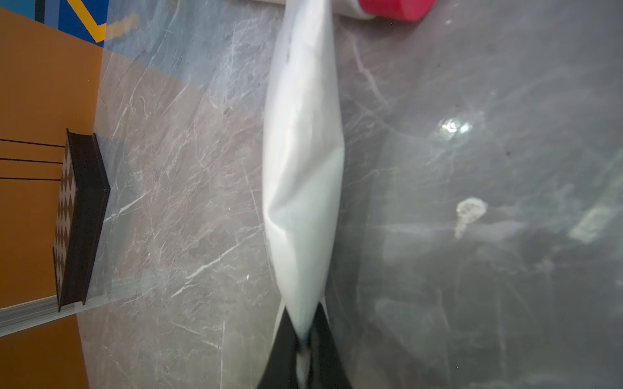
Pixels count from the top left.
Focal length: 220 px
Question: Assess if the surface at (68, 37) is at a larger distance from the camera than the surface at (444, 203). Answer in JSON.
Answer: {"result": true}

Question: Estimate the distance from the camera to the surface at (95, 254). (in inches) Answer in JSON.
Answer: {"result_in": 16.2}

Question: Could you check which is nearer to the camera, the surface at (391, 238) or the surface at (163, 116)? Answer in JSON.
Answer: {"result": "surface at (391, 238)"}

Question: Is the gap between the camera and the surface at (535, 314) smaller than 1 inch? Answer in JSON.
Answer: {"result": false}

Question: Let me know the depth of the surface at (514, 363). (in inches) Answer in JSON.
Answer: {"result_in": 2.7}

